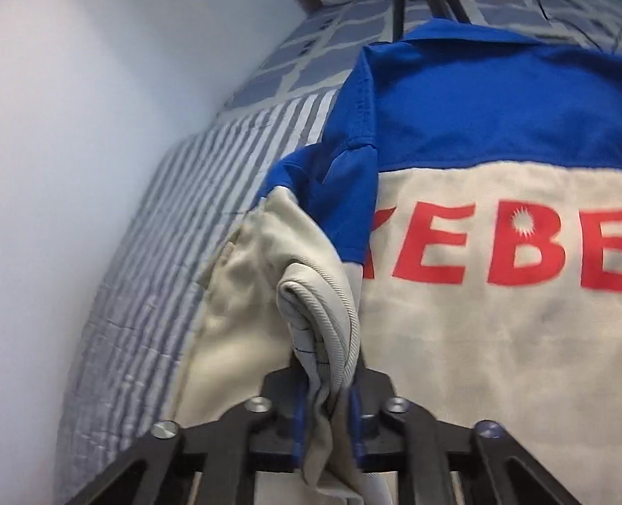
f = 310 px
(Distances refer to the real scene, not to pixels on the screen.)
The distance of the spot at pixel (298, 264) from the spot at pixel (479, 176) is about 142 millimetres.
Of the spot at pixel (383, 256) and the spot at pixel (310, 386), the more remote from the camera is the spot at pixel (383, 256).
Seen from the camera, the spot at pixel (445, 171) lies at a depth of 183 millimetres.
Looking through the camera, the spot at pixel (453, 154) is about 186 millimetres away.
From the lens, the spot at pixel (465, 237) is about 155 millimetres away.
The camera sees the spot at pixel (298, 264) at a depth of 97 millimetres.
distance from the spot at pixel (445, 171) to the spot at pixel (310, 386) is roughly 161 millimetres
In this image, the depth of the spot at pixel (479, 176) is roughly 169 millimetres.
